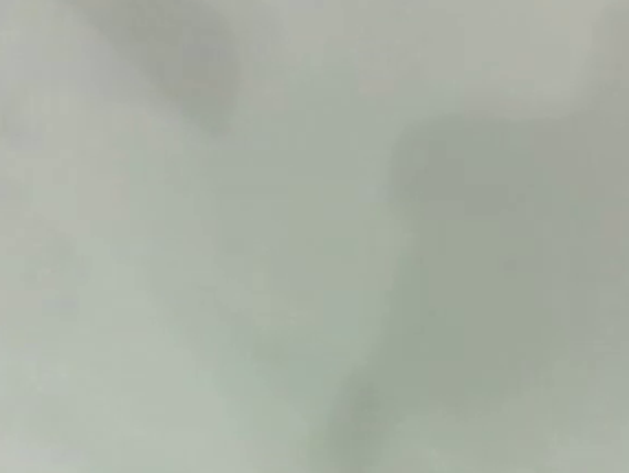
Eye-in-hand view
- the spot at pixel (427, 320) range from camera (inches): 12
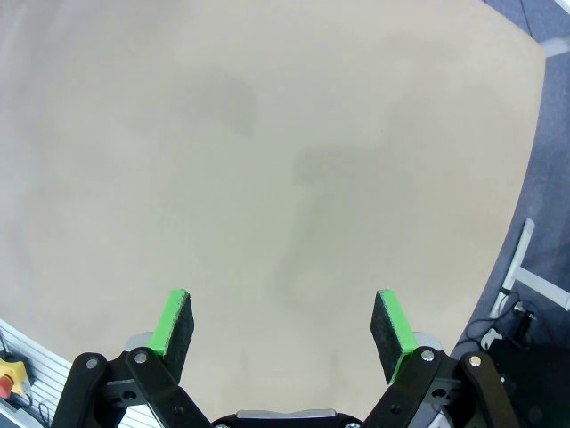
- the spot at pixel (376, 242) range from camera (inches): 12
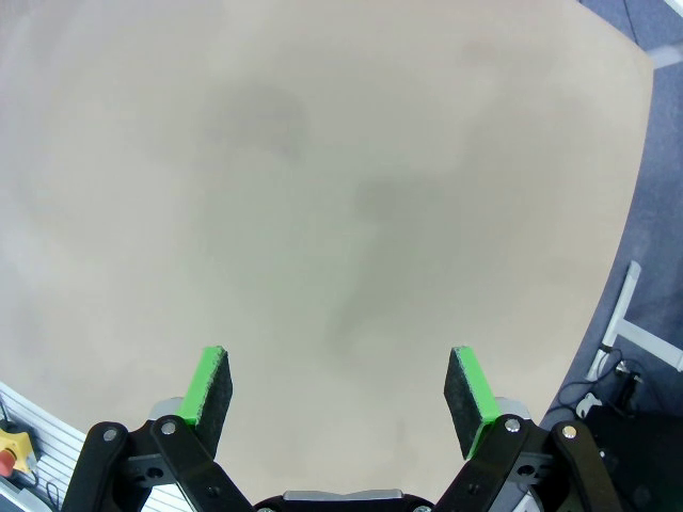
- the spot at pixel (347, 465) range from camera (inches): 14
